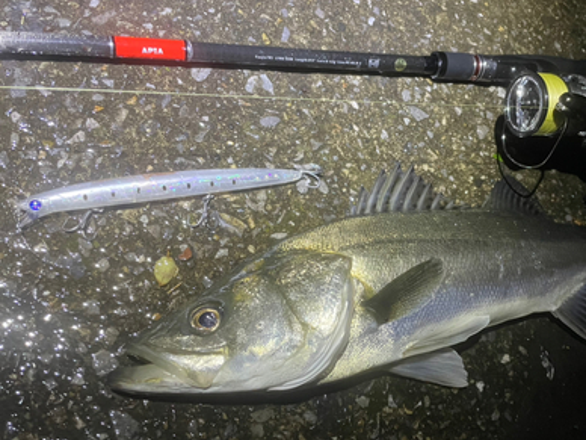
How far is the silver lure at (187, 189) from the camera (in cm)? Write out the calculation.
Opposite edges: (22, 212), (315, 164)
Physical size: about 19.5 cm
Size in the image = sqrt((315 - 22)^2 + (212 - 164)^2) = 297 px
Focal length: about 580 px
Depth = focal length * physical size / size in the image = 580 * 19.5 / 297 = 38.1 cm
